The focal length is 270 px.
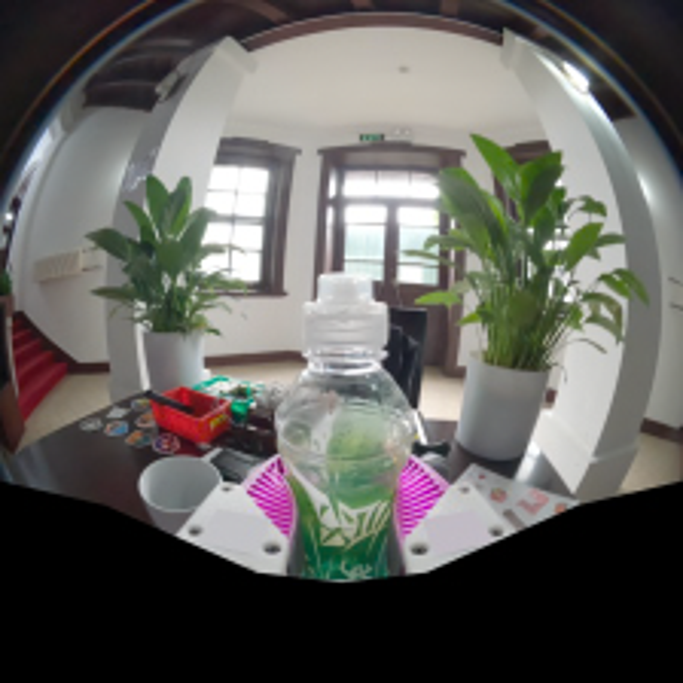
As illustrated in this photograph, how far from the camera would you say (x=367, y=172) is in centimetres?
329.8

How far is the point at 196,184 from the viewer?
1136 millimetres

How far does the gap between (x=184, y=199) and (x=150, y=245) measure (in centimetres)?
12.4

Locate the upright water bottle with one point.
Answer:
(346,428)

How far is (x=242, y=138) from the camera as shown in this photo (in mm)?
2602

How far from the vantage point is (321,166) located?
317.9 centimetres

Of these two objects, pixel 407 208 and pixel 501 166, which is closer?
pixel 501 166

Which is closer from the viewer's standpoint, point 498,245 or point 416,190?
point 498,245

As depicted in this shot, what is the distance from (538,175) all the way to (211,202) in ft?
11.993

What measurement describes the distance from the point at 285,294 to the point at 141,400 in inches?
125.60

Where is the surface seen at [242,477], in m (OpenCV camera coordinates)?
(-0.125, 0.170, 0.282)

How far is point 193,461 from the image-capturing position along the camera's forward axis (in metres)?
0.191

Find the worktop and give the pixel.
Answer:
(92,458)

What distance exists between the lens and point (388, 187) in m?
3.288

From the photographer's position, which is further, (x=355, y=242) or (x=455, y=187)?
(x=355, y=242)

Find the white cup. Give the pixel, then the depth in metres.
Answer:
(178,483), 0.179 metres

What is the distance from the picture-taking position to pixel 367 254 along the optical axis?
3578 mm

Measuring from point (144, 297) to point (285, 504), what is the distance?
0.530 m

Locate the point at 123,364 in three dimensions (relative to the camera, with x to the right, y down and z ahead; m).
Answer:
(-1.059, 0.117, 0.944)

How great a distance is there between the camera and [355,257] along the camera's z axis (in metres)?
3.622
